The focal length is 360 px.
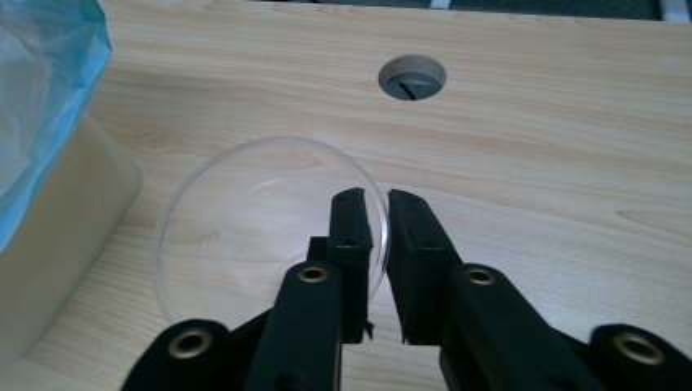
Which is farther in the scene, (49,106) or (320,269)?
(49,106)

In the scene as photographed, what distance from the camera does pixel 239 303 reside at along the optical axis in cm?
16.3

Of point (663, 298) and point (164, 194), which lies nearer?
point (663, 298)

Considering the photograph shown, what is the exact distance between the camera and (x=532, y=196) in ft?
0.67

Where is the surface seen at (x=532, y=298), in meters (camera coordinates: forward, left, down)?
(0.175, -0.093, 0.051)

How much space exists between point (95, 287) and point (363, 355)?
16.1cm

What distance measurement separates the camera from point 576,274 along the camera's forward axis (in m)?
0.18

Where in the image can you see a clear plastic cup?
[260,227]

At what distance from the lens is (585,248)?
7.24 inches

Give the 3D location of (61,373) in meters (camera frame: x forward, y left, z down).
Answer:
(0.184, 0.148, 0.093)

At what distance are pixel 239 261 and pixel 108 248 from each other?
106 millimetres

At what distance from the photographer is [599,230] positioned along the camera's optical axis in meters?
0.19

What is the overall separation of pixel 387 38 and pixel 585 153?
0.17 meters

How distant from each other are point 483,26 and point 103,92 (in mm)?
323

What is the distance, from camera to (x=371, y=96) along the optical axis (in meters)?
0.26

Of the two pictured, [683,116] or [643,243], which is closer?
[643,243]

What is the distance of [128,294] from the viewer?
202mm

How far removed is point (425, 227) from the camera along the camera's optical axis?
0.09m
